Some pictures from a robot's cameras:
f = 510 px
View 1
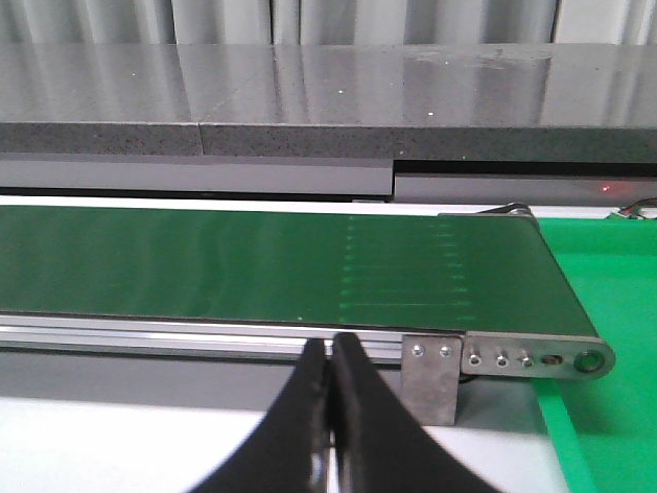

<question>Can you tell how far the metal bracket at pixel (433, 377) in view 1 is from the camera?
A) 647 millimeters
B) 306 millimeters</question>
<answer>B</answer>
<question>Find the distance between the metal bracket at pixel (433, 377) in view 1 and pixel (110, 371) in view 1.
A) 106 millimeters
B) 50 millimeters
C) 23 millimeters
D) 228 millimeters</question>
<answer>D</answer>
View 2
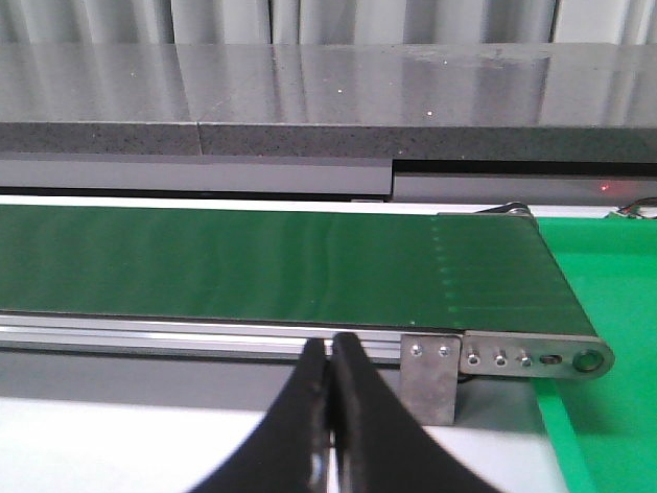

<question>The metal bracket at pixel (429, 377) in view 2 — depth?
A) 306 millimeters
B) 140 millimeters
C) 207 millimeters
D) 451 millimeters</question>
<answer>A</answer>
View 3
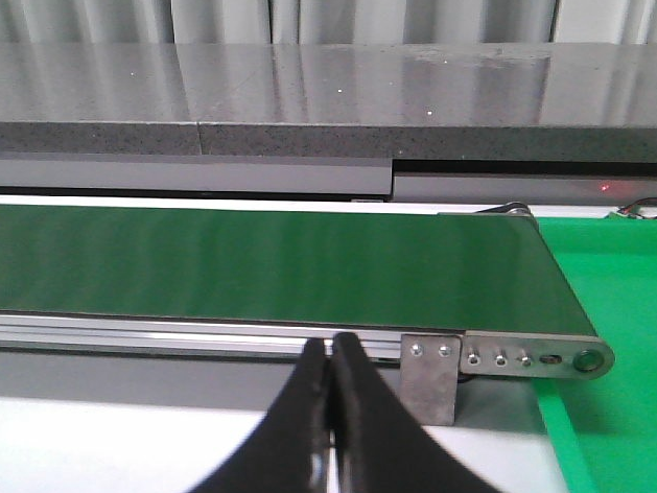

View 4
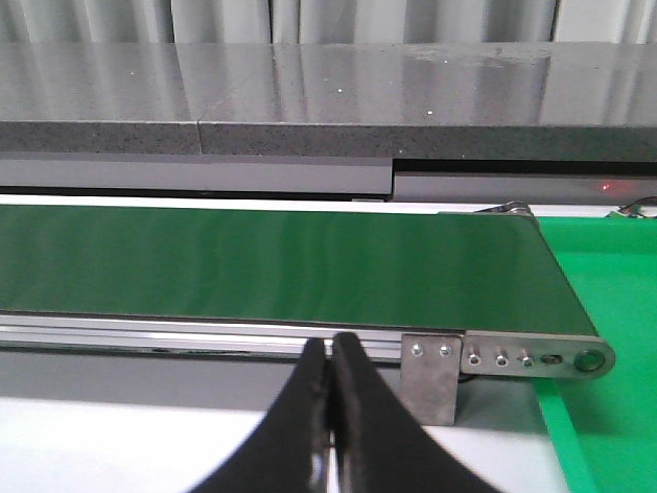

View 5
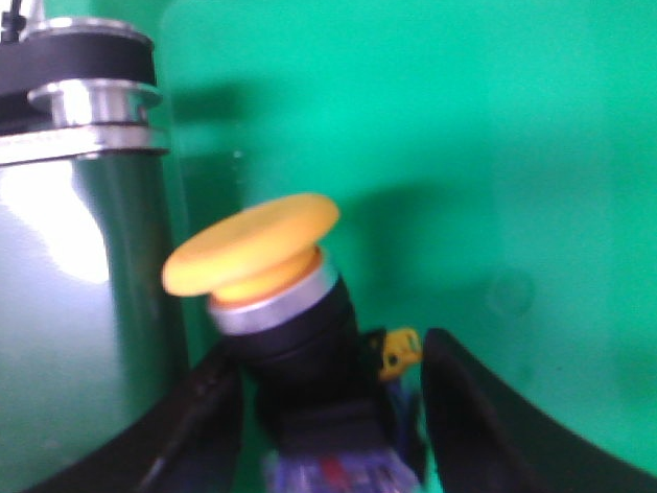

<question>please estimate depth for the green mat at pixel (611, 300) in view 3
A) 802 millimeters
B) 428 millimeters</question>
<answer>B</answer>
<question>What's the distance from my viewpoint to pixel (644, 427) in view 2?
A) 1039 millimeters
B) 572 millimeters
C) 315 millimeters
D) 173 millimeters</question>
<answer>C</answer>
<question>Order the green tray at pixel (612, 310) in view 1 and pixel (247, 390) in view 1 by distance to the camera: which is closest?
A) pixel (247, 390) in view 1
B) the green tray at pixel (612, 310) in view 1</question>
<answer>A</answer>
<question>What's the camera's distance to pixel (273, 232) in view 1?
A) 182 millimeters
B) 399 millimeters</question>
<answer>B</answer>
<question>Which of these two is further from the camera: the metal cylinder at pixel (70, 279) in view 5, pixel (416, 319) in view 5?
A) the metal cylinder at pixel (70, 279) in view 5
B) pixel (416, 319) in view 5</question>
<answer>B</answer>
